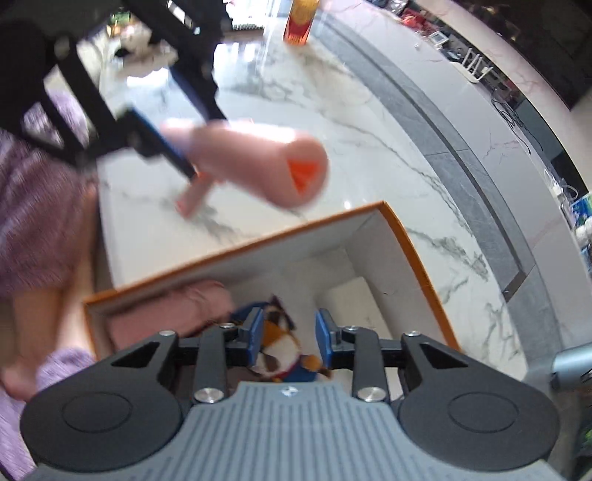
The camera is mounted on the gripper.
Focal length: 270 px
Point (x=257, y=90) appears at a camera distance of 0.48 m.
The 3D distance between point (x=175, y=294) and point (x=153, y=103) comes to 0.38 m.
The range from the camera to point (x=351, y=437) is 0.04 m.
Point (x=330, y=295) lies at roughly 0.33 m from the camera.
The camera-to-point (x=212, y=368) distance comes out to 0.07 m.
